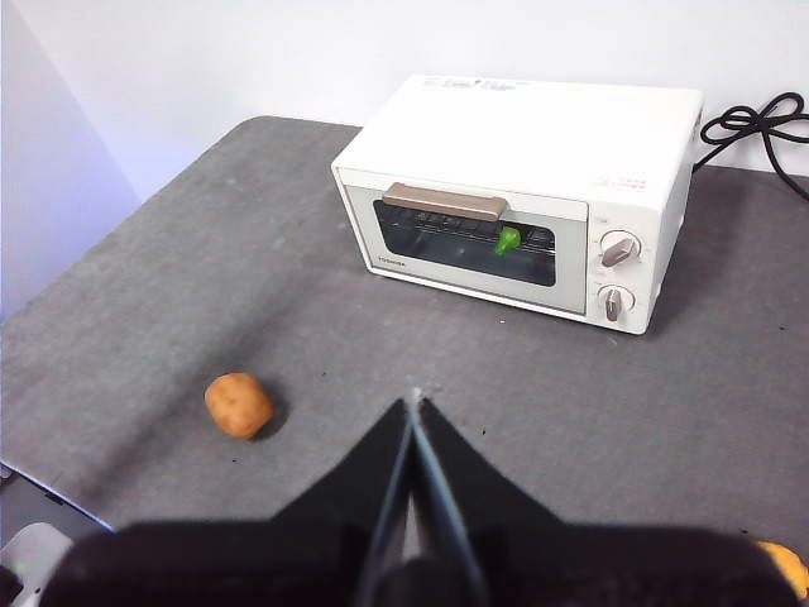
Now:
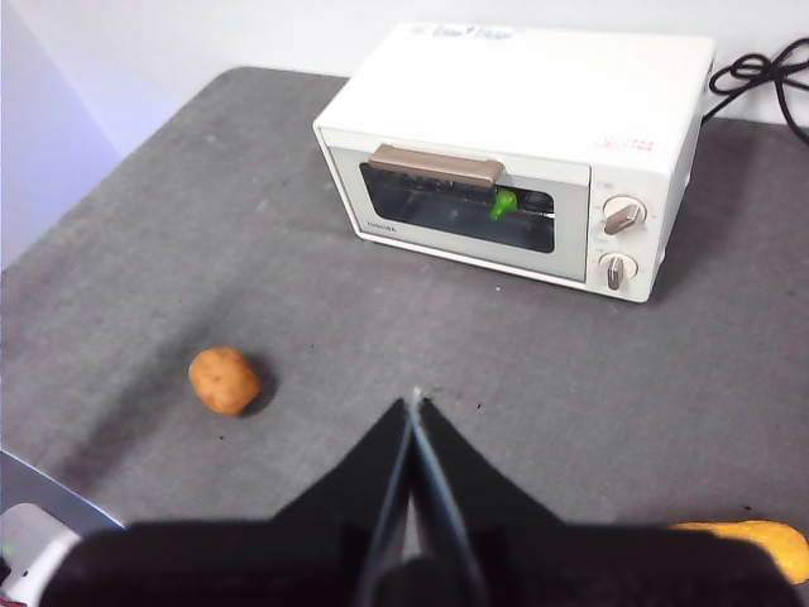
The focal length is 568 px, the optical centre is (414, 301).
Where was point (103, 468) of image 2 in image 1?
[117, 489]
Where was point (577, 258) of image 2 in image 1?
[576, 291]
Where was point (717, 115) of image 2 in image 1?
[708, 163]
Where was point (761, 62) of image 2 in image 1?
[749, 114]
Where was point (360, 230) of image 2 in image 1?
[372, 266]
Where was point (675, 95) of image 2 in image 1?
[666, 141]
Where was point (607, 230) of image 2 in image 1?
[604, 263]
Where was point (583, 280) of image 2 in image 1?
[583, 312]
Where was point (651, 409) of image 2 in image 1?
[650, 436]
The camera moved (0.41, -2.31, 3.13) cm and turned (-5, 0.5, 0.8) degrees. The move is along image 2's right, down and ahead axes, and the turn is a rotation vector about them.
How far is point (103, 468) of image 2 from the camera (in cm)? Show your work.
In image 1: (117, 489)
Lens distortion: small
Without the rotation = (117, 489) rotated by (5, -0.5, -0.8) degrees = (120, 440)
Disparity in y = 440 - 468 = -28 px
Pixels from centre = 440 - 301 = 139 px
Depth = (focal length * move down - pixels from centre * move ahead) / disparity = (568 * (-2.31) - 139 * 3.13) / (-28) = (-1312.08 - 435.07) / (-28) = -1747.15 / (-28) = 62.4 cm
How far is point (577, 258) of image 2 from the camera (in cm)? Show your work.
In image 1: (576, 291)
Lens distortion: small
Without the rotation = (576, 291) rotated by (5, -0.5, -0.8) degrees = (571, 239)
Disparity in y = 239 - 258 = -19 px
Pixels from centre = 239 - 301 = -62 px
Depth = (focal length * move down - pixels from centre * move ahead) / disparity = (568 * (-2.31) - (-62) * 3.13) / (-19) = (-1312.08 - (-194.06)) / (-19) = -1118.02 / (-19) = 58.8 cm
